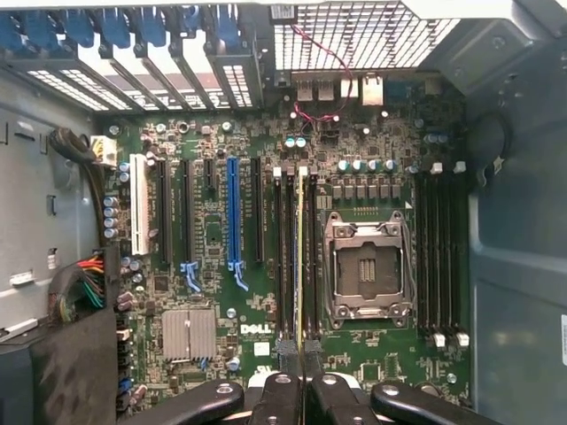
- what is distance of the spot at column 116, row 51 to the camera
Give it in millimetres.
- 201 mm.
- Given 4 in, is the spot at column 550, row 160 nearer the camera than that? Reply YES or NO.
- NO.
